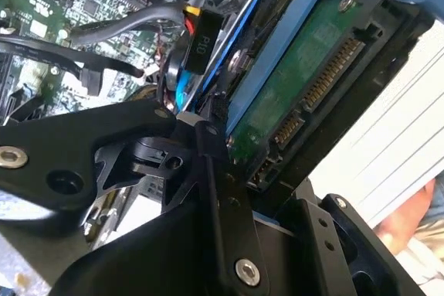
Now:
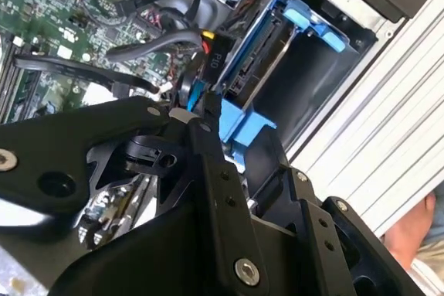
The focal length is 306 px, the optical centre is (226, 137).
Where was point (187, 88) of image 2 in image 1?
[174, 71]
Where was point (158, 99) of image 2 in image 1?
[143, 83]
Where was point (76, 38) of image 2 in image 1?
[50, 11]
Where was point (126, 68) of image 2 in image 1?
[108, 46]
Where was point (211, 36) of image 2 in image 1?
[197, 13]
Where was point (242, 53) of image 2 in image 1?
[238, 31]
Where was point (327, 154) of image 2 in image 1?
hidden
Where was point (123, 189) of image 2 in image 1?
hidden
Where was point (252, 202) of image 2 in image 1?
hidden
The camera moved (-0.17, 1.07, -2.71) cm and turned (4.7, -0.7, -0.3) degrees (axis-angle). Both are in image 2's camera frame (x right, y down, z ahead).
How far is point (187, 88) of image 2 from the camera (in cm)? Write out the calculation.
In image 1: (174, 71)
Lens distortion: small
With the camera's turn undone = (174, 71) rotated by (-4.7, 0.7, 0.3) degrees = (179, 97)
Shift in y = 97 - 88 = 9 px, too small to triangulate
Depth by eye ≈ 25.0 cm
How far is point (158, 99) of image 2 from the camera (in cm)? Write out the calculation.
In image 1: (143, 83)
Lens distortion: small
With the camera's turn undone = (143, 83) rotated by (-4.7, 0.7, 0.3) degrees = (148, 108)
Shift in x = 148 - 158 = -10 px
Pixels from centre = 148 - 226 = -78 px
Depth = (focal length · move right - pixels from centre · move ahead) / shift = (306 · (-0.17) - (-78) · (-2.71)) / (-10) = (-52.02 - 211.38) / (-10) = -263.4 / (-10) = 26.3 cm
